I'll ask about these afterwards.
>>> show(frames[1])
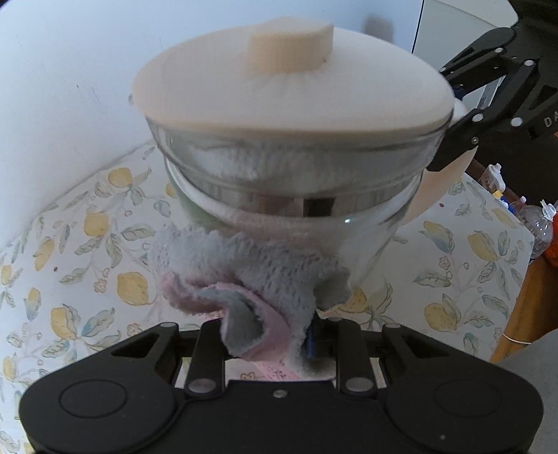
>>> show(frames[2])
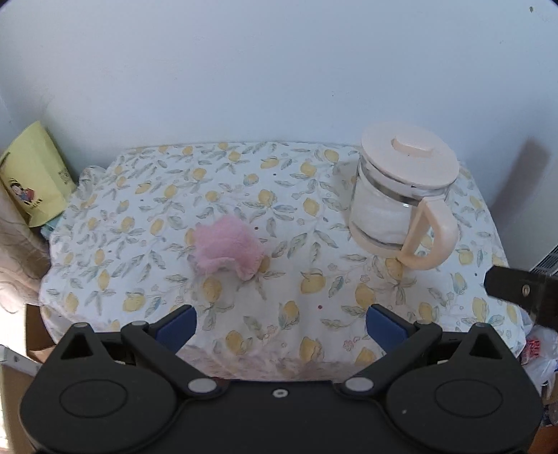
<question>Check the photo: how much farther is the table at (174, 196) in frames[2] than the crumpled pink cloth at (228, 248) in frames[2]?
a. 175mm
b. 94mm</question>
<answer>b</answer>
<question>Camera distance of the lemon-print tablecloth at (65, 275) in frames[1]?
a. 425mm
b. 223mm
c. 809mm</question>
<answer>b</answer>
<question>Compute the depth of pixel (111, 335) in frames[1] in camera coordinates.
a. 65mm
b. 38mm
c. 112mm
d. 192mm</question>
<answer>d</answer>
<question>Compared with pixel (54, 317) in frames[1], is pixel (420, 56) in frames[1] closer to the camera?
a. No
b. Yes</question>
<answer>a</answer>
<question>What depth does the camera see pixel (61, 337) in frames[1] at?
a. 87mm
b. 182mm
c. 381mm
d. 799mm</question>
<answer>b</answer>
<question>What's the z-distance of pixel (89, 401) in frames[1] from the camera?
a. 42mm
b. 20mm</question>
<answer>a</answer>
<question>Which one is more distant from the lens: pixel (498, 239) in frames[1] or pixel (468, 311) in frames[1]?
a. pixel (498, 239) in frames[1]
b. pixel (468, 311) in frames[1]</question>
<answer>a</answer>
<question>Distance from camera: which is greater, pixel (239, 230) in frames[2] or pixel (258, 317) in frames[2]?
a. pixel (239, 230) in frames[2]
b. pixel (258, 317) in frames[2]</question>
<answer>a</answer>
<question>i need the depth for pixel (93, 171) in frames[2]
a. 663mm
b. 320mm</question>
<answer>a</answer>
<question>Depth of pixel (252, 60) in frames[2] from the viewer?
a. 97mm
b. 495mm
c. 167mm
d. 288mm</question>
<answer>b</answer>
